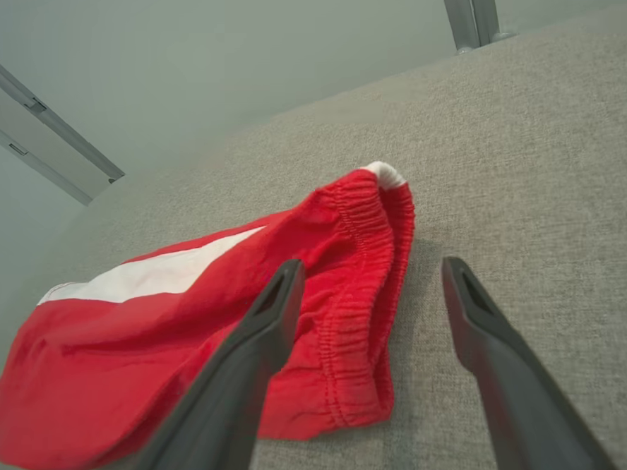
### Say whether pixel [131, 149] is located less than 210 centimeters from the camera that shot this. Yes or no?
yes

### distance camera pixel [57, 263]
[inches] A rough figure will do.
16

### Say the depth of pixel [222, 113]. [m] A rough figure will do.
0.72

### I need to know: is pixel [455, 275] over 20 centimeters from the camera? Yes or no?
no

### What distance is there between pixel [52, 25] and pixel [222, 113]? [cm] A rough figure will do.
31

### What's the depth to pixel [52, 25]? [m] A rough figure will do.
0.64

